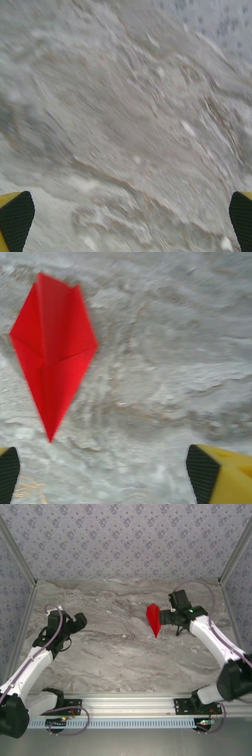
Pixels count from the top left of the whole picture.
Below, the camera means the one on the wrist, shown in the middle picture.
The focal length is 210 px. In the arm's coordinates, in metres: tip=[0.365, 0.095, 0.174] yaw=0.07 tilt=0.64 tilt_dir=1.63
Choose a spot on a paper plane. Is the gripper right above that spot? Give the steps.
Paper plane: at (52, 352)
Spot straight below the gripper: (102, 433)
Error right in the picture: about -0.055 m
Error up in the picture: about 0.096 m
Picture right, in the arm's axes = (cos(yaw), sin(yaw)) = (cos(0.07), sin(0.07)) = (0.998, 0.070)
Picture up, in the arm's axes = (-sin(yaw), cos(yaw)) = (-0.070, 0.998)
Move = error right * picture right + error up * picture up = -0.055 * (0.998, 0.070) + 0.096 * (-0.070, 0.998) = (-0.062, 0.092) m
New position = tip + move = (0.365, 0.095) + (-0.062, 0.092) = (0.303, 0.187) m
Distance to move = sqrt((-0.062)^2 + 0.092^2) = 0.111 m
Lined up (within 0.02 m)? 0.111 >= 0.02, so no
